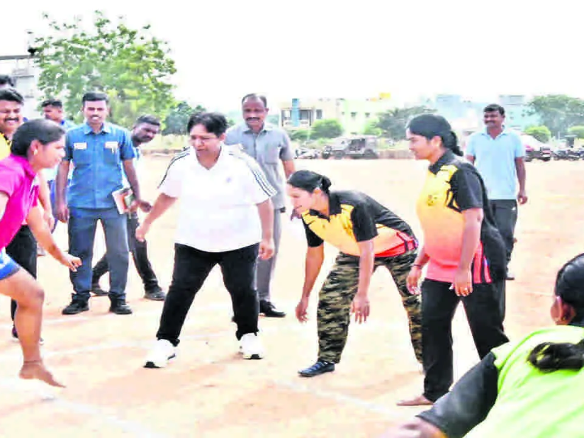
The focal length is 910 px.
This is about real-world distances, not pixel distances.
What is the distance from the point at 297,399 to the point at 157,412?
93 cm

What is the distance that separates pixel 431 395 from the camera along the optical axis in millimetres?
5698

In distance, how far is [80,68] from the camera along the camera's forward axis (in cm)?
6235

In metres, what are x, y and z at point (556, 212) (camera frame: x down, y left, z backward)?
(-0.15, -6.02, -20.70)

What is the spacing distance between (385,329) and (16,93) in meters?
3.74

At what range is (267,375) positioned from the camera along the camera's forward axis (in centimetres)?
662

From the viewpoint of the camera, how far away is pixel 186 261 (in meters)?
6.93

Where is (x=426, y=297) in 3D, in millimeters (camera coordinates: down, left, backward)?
(487, -829, -5624)

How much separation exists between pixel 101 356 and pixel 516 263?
701 centimetres

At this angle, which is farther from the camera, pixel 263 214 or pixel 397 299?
pixel 397 299

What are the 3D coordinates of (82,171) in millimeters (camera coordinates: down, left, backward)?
(-449, 1994, -8694)

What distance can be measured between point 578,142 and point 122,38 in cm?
3324

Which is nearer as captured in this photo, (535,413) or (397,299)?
(535,413)

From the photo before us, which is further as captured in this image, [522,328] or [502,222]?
[502,222]

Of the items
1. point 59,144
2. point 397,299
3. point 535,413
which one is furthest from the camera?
point 397,299

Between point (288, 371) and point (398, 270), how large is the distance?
111 centimetres

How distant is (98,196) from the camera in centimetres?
865

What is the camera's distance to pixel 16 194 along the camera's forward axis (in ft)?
17.1

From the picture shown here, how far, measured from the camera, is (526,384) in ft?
7.53

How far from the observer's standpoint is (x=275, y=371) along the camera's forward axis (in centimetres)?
672

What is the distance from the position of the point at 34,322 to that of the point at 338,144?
54588 mm

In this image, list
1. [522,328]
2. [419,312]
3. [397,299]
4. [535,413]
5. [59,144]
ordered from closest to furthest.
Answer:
1. [535,413]
2. [59,144]
3. [419,312]
4. [522,328]
5. [397,299]

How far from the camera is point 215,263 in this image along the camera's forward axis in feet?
23.2
